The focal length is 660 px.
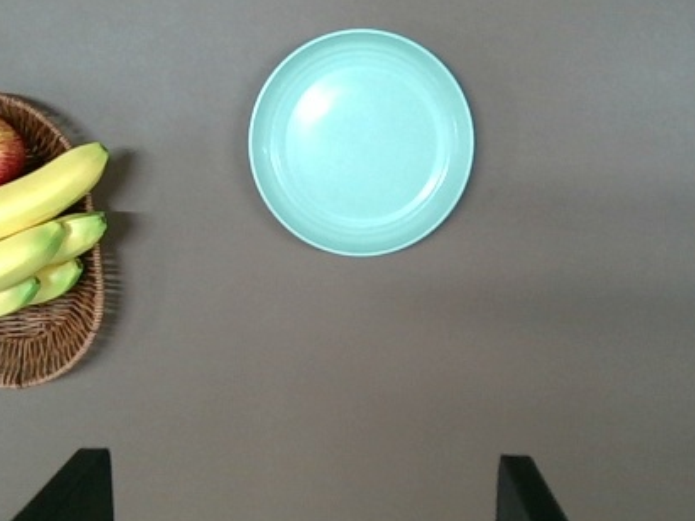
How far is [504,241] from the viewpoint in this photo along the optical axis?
2.016 ft

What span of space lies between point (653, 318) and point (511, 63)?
10.96 inches

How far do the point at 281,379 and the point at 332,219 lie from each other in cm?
17.0

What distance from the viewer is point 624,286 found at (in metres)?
0.621

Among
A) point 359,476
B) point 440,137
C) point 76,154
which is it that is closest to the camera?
point 76,154

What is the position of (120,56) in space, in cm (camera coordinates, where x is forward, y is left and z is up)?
(59.0, 20.6, 18.6)

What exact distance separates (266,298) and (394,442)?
0.638 feet

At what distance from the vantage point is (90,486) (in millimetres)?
138

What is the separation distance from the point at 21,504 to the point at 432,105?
1.924 feet

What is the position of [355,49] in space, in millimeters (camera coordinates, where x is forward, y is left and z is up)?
(572, -8, 186)

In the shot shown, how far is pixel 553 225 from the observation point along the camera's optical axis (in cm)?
61.0

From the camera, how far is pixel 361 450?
2.183ft

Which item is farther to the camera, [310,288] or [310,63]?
[310,288]

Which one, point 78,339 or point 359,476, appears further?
point 359,476

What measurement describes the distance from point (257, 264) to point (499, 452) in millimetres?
306

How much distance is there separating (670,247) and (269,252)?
14.84 inches

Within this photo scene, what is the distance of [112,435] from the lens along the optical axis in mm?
671

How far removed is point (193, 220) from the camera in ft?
2.035

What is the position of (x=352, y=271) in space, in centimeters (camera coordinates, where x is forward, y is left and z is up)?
(62.5, -0.5, -1.0)

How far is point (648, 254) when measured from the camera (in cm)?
61.4

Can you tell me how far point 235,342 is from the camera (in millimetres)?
645

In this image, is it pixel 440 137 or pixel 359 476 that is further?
pixel 359 476

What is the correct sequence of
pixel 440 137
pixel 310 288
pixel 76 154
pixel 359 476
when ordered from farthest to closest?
pixel 359 476 → pixel 310 288 → pixel 440 137 → pixel 76 154
